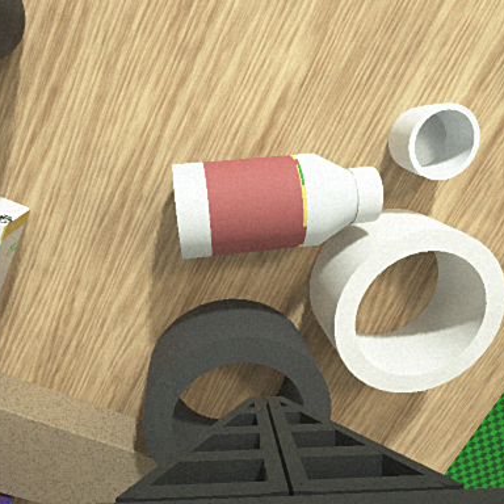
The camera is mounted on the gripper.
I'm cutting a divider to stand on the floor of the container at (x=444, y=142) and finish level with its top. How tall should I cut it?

24 mm

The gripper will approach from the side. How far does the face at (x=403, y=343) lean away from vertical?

0 deg

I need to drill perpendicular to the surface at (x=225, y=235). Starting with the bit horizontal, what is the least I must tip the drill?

70 deg

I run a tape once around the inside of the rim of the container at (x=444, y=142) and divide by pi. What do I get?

34 mm

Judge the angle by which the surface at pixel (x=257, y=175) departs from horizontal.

49 deg

